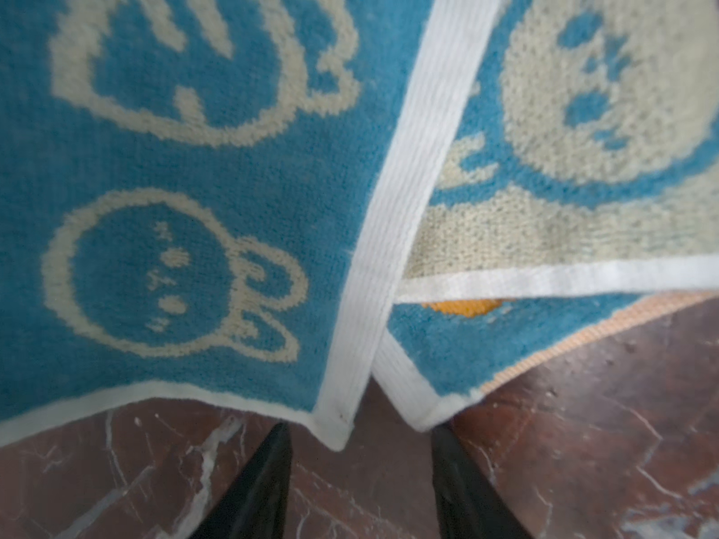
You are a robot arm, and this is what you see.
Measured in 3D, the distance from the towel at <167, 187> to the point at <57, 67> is 3.1 centimetres.
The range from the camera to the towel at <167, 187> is 7.9 centimetres.
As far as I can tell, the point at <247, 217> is 8.0 centimetres from the camera.
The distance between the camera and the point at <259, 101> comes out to 7.3 centimetres.
